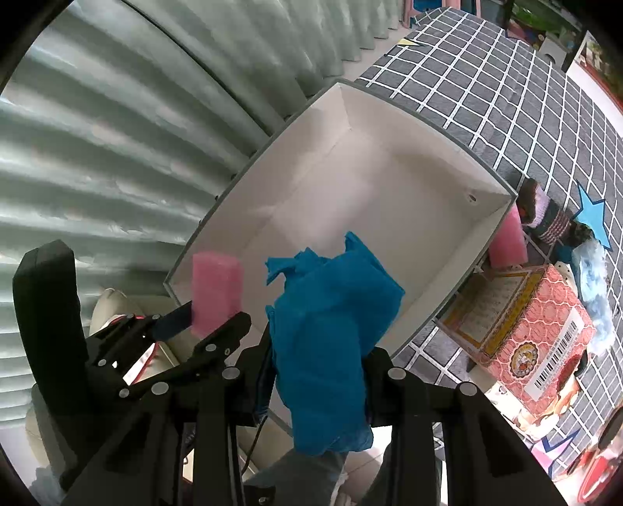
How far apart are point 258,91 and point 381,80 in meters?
0.588

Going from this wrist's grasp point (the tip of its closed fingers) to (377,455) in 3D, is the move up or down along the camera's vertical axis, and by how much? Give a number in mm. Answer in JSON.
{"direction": "down", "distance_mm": 733}

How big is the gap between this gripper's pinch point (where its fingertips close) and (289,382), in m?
0.050

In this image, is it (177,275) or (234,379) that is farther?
(177,275)

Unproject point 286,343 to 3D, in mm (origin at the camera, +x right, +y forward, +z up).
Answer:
(-10, 84, -28)

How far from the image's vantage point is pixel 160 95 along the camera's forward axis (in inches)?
16.11

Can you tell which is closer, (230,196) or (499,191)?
(499,191)

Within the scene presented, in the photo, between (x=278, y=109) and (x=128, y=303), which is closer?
(x=128, y=303)

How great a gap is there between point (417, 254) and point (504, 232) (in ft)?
0.352

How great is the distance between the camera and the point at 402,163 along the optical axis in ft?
0.816

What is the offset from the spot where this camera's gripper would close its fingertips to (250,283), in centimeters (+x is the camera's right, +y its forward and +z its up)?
(-8.0, 16.5, 1.4)

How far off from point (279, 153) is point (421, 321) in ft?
0.641

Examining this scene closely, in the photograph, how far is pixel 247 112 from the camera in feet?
2.283

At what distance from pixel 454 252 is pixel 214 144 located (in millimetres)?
761

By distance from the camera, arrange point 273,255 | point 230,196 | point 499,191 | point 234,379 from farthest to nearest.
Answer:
point 273,255, point 230,196, point 499,191, point 234,379

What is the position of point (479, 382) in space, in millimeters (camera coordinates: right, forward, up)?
(176, 187, -124)

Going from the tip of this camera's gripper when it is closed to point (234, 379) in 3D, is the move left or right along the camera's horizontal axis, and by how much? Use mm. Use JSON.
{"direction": "left", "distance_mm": 28}

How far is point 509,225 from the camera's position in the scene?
0.647 ft

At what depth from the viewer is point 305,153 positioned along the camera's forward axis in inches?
9.71

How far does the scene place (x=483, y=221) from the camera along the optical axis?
7.56 inches

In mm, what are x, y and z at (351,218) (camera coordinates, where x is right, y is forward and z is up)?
(43, 265, 54)

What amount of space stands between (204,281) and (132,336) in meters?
0.069

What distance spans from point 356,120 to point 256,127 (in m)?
0.663

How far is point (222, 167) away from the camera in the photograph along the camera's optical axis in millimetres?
841

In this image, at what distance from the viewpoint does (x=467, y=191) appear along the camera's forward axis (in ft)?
0.636

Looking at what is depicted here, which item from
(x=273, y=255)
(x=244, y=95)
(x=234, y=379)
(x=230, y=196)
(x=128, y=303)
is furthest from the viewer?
(x=244, y=95)

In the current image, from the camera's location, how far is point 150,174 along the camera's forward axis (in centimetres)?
57.9
